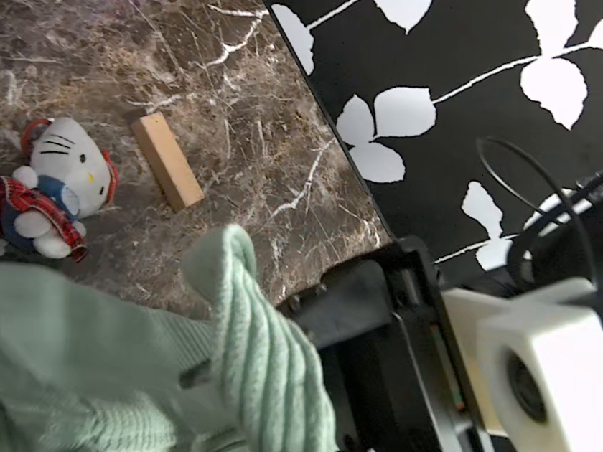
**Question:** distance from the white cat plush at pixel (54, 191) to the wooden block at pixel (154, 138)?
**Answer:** Close to 11.5 centimeters.

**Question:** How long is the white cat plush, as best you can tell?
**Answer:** I make the white cat plush about 7.6 centimeters.

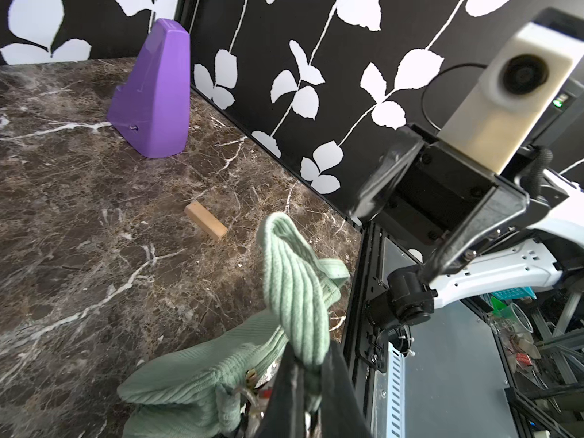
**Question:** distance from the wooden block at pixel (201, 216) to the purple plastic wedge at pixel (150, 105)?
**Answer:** Close to 18.2 centimeters.

